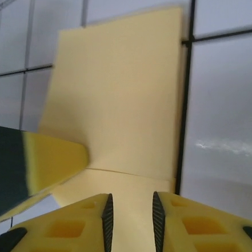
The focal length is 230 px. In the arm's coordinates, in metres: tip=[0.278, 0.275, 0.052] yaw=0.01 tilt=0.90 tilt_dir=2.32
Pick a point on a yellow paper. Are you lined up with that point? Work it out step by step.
Yellow paper: at (117, 96)
Going straight down, the gripper lands at: (181, 191)
Error right in the picture ≈ -0.040 m
Error up in the picture ≈ 0.059 m
Picture right, in the arm's axes = (cos(yaw), sin(yaw)) = (cos(0.01), sin(0.01)) = (1.000, 0.010)
Picture up, in the arm's axes = (-sin(yaw), cos(yaw)) = (-0.010, 1.000)
Move = error right · picture right + error up · picture up = -0.040 · (1.000, 0.010) + 0.059 · (-0.010, 1.000) = (-0.041, 0.059) m
Target = tip + move = (0.278, 0.275) + (-0.041, 0.059) = (0.237, 0.334) m
Distance to move = √((-0.041)² + 0.059²) = 0.072 m
Lined up (within 0.02 m)? 0.072 ≥ 0.02, so no
